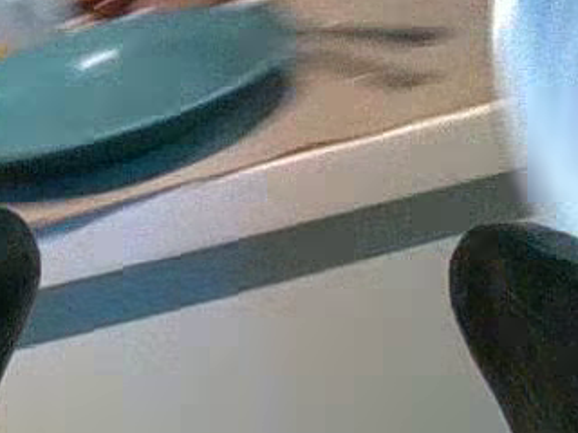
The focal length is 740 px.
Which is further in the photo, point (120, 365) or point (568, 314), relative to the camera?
point (120, 365)

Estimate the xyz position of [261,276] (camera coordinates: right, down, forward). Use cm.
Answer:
(-1.5, 3.1, 37.7)

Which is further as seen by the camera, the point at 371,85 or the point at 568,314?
the point at 371,85

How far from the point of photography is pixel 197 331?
386 mm

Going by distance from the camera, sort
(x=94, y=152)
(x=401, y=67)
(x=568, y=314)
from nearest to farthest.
(x=568, y=314) → (x=94, y=152) → (x=401, y=67)

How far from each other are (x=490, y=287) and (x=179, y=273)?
0.916ft

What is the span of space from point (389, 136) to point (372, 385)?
15.8 cm

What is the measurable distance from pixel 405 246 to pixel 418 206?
24mm

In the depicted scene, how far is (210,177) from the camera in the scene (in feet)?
1.099

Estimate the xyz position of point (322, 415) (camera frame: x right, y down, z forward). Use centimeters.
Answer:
(1.8, 11.4, 43.5)

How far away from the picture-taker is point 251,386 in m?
0.414

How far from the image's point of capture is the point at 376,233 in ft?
1.235

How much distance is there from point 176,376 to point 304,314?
0.077m

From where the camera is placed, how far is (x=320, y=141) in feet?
1.128

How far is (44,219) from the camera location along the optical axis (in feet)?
1.064

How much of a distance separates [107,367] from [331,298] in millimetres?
124

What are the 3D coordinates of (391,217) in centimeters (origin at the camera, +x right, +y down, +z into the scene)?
(4.9, 0.0, 37.2)

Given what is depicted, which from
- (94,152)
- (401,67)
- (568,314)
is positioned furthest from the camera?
(401,67)

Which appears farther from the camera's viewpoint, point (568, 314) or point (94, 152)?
point (94, 152)

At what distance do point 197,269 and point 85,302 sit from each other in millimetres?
59

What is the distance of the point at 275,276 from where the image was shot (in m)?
0.379

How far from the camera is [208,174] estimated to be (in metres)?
0.335

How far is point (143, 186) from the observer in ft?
1.097
